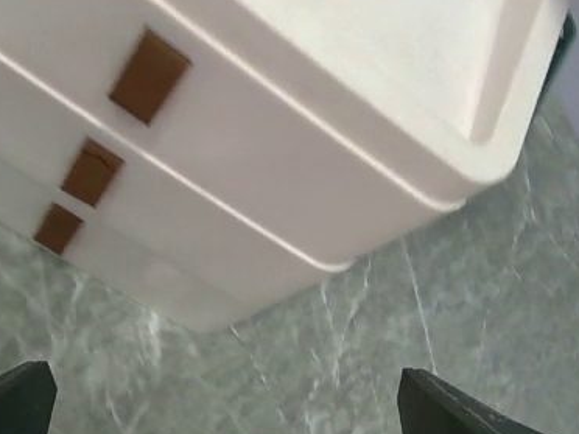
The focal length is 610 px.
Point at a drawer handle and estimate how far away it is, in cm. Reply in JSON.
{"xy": [154, 69], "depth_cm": 22.2}
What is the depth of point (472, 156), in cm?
23.1
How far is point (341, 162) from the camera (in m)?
0.238
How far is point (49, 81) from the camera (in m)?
0.248
